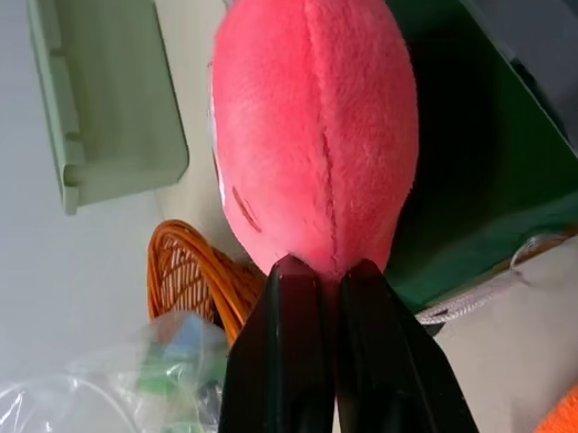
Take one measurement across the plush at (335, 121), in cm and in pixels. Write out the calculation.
Physical size ~ 4.1 cm
Edges: (214, 129), (417, 116)
Apparent size = sqrt((417 - 214)**2 + (129 - 116)**2) = 203 px
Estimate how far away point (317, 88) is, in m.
0.08
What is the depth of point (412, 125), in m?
0.09
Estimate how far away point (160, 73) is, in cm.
54.0
